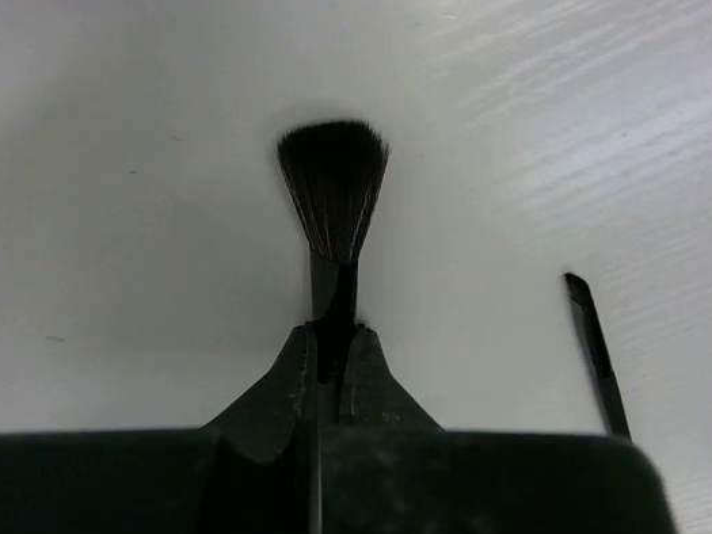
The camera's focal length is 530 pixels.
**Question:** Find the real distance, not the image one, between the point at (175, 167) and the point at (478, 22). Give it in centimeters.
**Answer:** 7.4 cm

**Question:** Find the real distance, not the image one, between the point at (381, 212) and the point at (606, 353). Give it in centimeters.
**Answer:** 8.0 cm

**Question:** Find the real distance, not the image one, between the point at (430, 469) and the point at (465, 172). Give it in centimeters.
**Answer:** 10.3 cm

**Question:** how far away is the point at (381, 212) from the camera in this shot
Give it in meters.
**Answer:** 0.131 m

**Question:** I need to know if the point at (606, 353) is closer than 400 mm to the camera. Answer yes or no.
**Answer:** yes

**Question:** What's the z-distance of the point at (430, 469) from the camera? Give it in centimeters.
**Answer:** 3.2 cm

